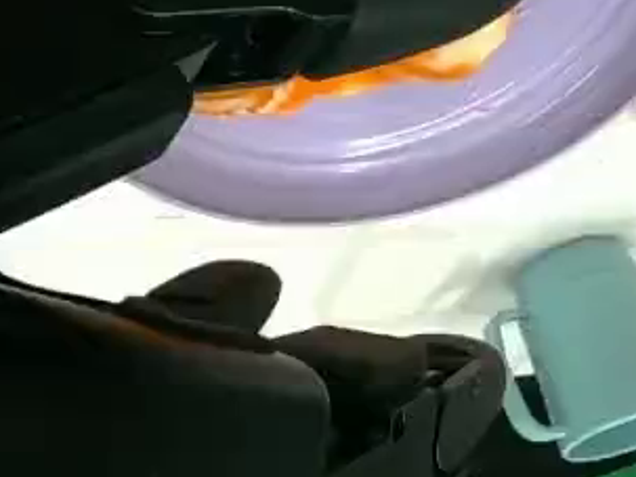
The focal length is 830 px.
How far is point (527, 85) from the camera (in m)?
0.293
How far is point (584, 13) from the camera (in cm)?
27.3
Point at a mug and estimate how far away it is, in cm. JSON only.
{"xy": [624, 387], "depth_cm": 39.4}
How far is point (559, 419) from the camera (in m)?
0.411
